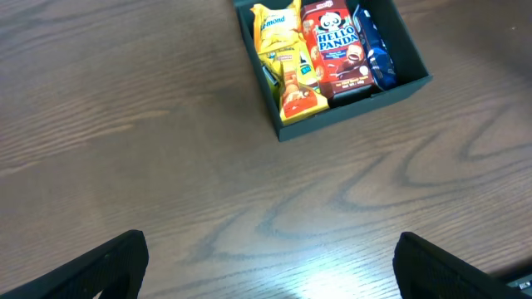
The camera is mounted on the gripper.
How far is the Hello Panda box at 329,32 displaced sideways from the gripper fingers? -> Right: 8.6 cm.
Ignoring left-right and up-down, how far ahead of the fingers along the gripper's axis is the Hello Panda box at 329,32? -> ~34.3 cm.
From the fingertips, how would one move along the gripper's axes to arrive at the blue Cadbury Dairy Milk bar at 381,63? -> Right: 15.9 cm / up: 1.5 cm / forward: 32.4 cm.
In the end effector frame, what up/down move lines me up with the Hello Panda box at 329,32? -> Up: 5.4 cm.
